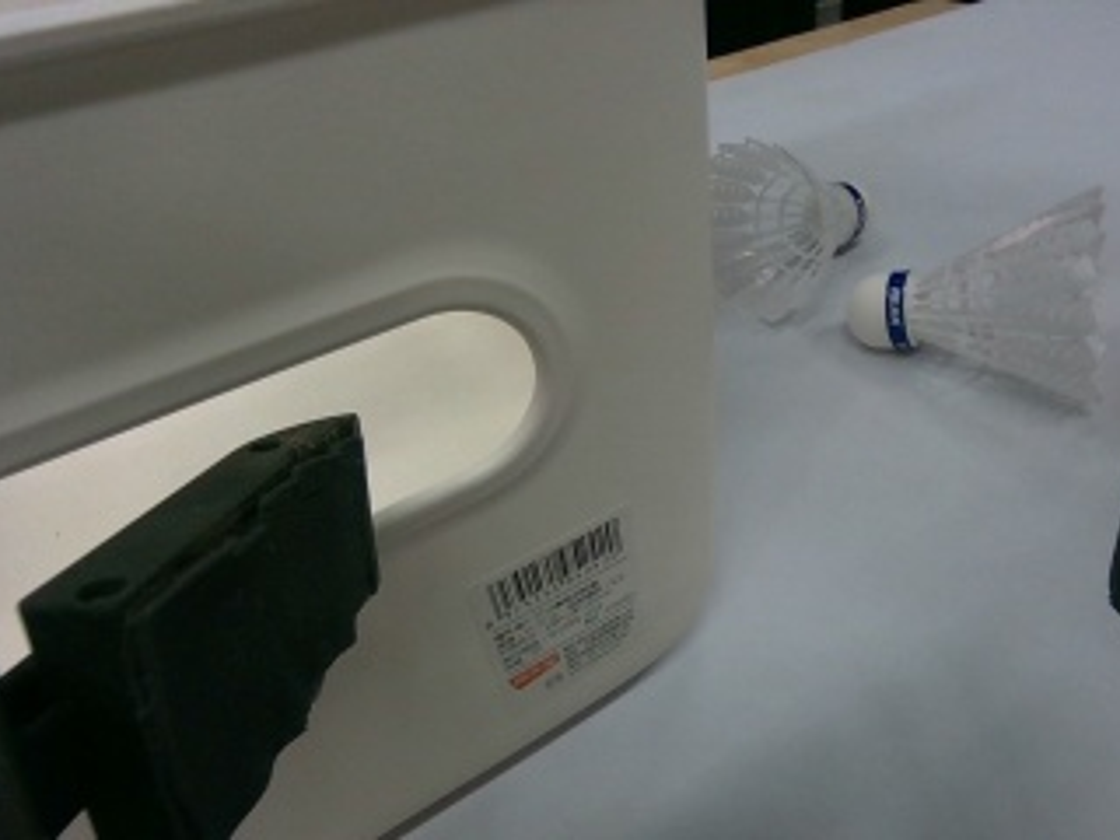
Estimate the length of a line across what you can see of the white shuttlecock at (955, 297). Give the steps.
Actual size ≈ 7.1 cm
Edge pixels: (855, 297), (1093, 297)
Size in pixels = 1093 − 855 = 238 px
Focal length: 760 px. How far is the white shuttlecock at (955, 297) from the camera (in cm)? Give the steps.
Depth = focal length × actual size ÷ size in pixels = 760 × 7.1 ÷ 238 = 22.7 cm
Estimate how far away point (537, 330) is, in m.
0.110
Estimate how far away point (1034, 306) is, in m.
0.227
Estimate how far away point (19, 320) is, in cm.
7.2
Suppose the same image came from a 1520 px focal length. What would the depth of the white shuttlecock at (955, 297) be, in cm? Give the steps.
Depth = focal length × actual size ÷ size in pixels = 1520 × 7.1 ÷ 238 = 45.3 cm
